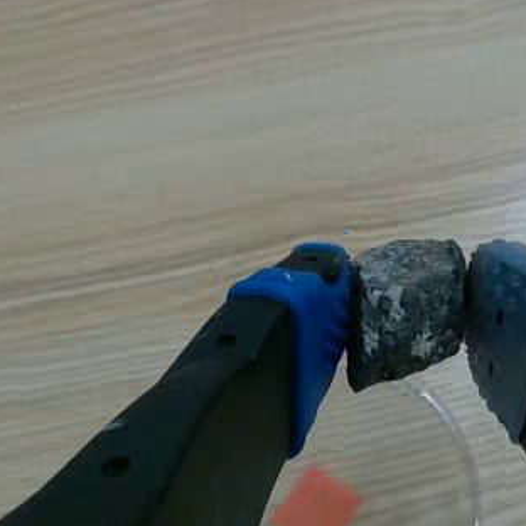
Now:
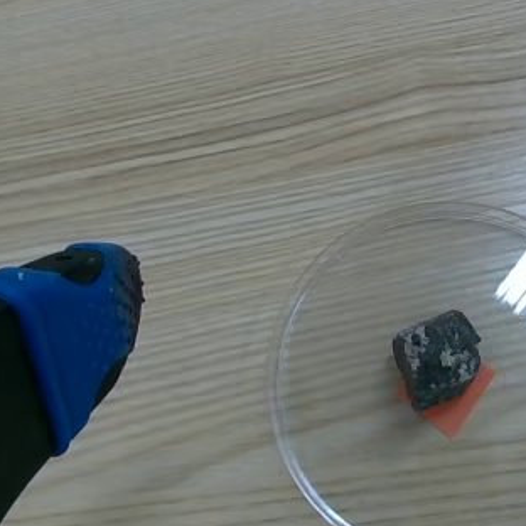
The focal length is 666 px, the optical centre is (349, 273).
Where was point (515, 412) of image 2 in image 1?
out of view
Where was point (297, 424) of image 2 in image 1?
out of view
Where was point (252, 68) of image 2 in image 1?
[159, 209]
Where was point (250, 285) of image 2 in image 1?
hidden
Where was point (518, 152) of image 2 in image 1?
hidden
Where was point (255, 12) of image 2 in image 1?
[165, 157]
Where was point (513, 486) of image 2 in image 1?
out of view
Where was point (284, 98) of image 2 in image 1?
[186, 238]
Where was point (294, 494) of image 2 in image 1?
out of view
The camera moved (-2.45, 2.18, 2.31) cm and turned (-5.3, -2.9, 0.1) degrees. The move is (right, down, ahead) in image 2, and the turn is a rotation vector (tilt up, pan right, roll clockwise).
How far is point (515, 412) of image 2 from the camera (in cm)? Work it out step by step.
Same point in image 1: out of view, so can't triangulate
Estimated depth ≈ 17.1 cm
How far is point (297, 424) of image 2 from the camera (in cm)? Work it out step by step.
Same point in image 1: out of view, so can't triangulate
Estimated depth ≈ 17.7 cm
